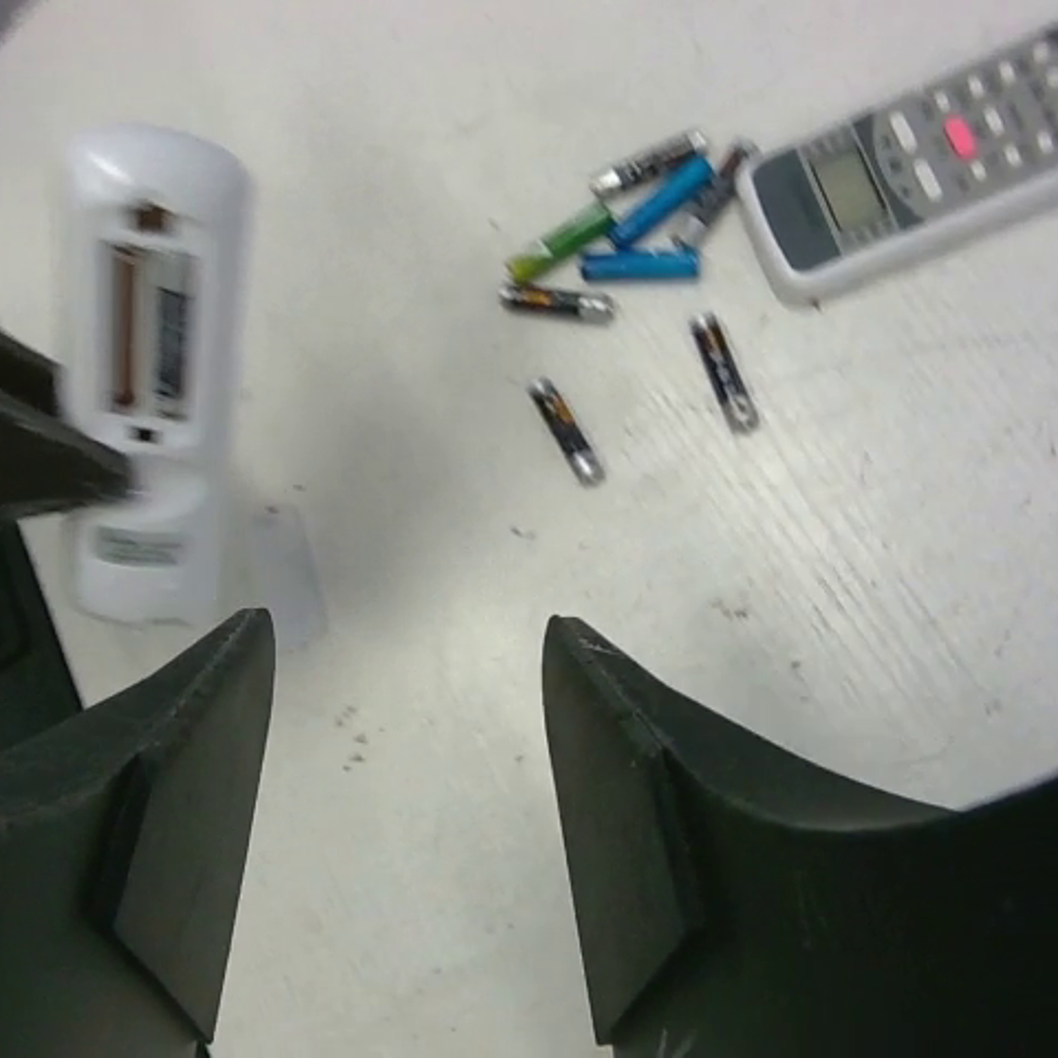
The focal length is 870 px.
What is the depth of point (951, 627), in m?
0.269
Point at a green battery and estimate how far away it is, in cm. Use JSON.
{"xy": [594, 221], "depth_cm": 32.5}
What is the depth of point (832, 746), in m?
0.277
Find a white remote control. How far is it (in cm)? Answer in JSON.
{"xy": [1021, 131], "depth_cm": 26.7}
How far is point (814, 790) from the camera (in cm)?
7.5
